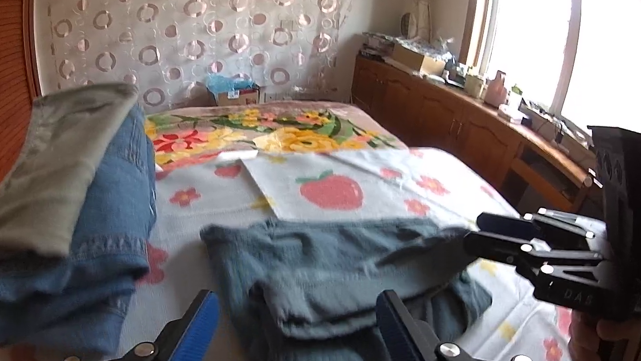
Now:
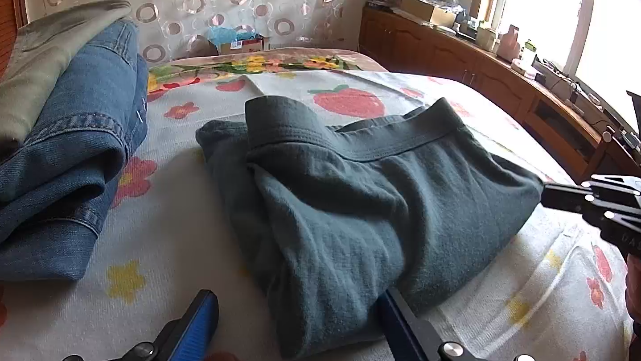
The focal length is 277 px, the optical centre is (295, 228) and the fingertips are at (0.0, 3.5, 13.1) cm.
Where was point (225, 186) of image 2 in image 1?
[225, 285]
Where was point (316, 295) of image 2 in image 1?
out of view
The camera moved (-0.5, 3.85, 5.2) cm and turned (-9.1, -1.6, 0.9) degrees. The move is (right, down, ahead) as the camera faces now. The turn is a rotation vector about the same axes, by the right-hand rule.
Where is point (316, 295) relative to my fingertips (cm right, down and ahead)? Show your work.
Match in image 1: out of view, so can't triangulate
Depth: about 10.6 cm
Right of the camera = (x - centre x) * depth / focal length = (316 - 295) * 10.6 / 277 = 0.8 cm
Down from the camera = (y - centre y) * depth / focal length = (295 - 228) * 10.6 / 277 = 2.6 cm
From the fingertips = (right, down, depth) - fingertips = (0.8, 2.6, 10.6) - (0.0, 3.5, 13.1) = (0.8, -0.9, -2.5) cm
Would the fingertips close on that exact spot? maybe
